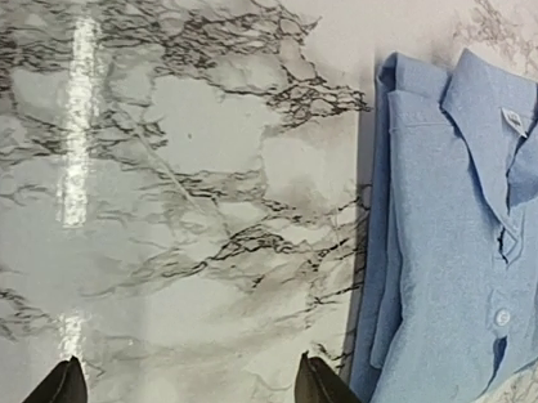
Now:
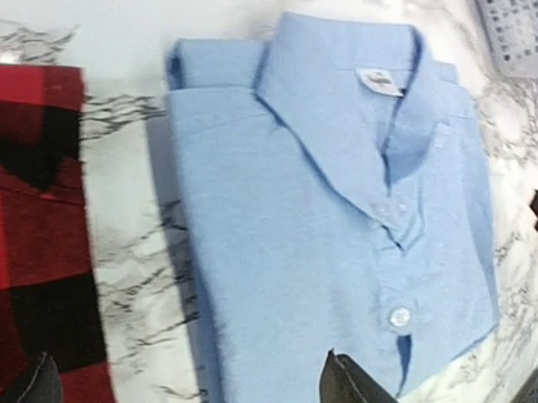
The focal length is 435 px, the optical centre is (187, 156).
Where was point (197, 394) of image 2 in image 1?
[340, 357]
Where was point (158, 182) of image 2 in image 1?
[358, 165]
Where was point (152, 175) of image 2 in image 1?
[355, 158]
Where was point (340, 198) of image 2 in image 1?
[481, 210]
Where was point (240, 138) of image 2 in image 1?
[433, 143]
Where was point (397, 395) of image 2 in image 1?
[474, 393]
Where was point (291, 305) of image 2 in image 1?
[437, 288]
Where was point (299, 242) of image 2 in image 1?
[452, 237]
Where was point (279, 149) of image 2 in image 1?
[457, 155]
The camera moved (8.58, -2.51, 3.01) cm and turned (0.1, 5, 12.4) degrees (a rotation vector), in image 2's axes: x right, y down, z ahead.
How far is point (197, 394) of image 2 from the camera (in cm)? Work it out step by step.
In image 1: (340, 357)
Lens distortion: too large to triangulate
Depth ≈ 19.8 cm
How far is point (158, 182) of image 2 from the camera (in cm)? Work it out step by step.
In image 1: (358, 165)
Lens distortion: too large to triangulate
Depth ≈ 20.2 cm
